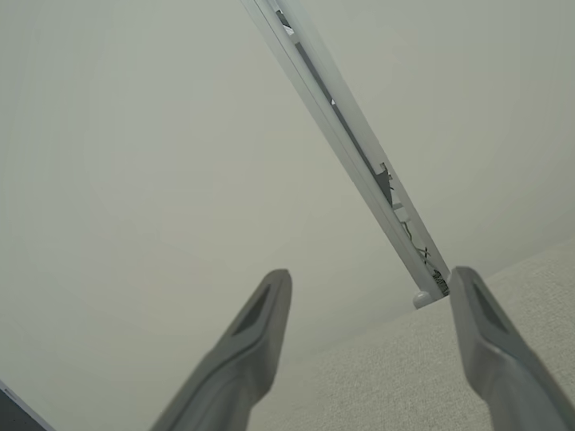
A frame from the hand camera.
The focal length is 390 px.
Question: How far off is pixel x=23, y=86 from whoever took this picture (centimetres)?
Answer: Approx. 78.0 centimetres.

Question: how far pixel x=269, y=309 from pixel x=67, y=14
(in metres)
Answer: Approx. 0.798 metres.

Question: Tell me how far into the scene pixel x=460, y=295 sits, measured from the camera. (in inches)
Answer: Approx. 3.5 inches.

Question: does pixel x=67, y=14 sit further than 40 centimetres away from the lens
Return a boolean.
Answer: True

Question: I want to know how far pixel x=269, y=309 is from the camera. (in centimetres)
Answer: Approx. 9.1 centimetres.

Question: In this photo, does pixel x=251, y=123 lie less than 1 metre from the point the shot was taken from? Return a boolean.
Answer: True

